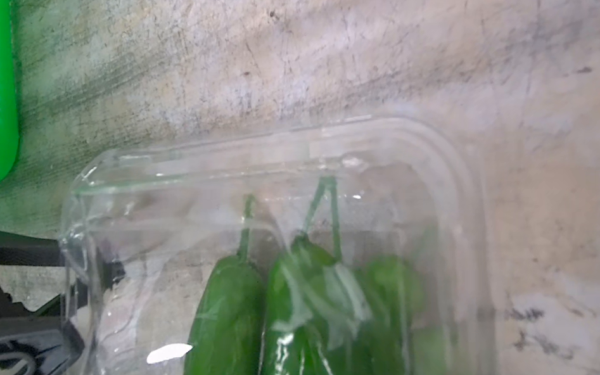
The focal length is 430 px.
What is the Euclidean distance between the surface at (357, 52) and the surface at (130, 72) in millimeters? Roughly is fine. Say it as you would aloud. One hundred forty-one millimetres
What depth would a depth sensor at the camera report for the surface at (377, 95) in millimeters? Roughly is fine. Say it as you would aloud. One hundred fifty-one millimetres
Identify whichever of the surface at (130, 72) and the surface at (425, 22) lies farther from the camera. The surface at (130, 72)
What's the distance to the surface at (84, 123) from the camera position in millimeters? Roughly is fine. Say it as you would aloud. Two hundred sixty-five millimetres
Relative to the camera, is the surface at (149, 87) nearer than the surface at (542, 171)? No
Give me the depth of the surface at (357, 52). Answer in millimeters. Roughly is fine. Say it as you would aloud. One hundred fifty-five millimetres
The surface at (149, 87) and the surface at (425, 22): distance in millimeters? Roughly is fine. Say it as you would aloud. One hundred forty-nine millimetres
